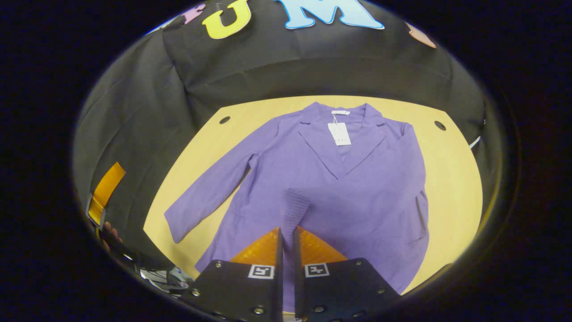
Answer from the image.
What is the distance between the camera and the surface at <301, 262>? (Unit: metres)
0.073m
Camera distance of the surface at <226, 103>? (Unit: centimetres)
67.8cm
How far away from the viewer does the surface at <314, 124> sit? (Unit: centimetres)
36.9cm
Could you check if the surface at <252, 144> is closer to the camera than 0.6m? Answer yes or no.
Yes
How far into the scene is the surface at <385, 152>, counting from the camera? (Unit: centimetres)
26.3cm
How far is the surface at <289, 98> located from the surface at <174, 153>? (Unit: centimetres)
113.2cm
